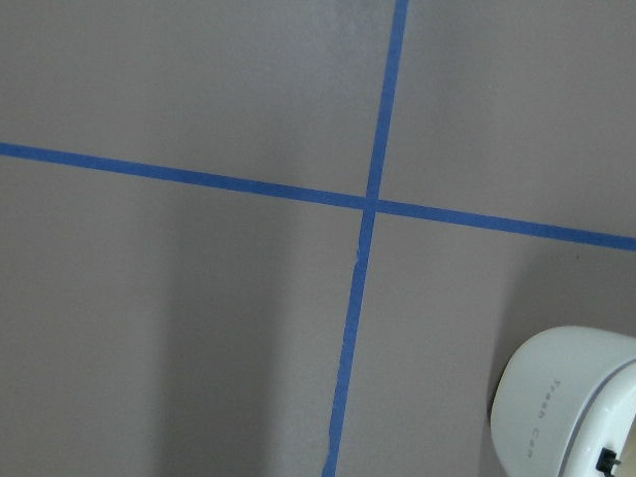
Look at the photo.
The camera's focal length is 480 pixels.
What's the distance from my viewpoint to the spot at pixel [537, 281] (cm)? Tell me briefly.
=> 36.9 centimeters, roughly.
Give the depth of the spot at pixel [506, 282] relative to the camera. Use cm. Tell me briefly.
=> 37.0 centimeters.
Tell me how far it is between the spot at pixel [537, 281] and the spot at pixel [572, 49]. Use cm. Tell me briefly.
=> 18.3 centimeters or so.
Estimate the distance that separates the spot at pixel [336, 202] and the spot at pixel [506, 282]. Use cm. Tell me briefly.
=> Estimated: 14.6 centimeters.
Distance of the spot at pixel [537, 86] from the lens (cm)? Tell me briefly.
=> Somewhere near 37.1 centimeters.
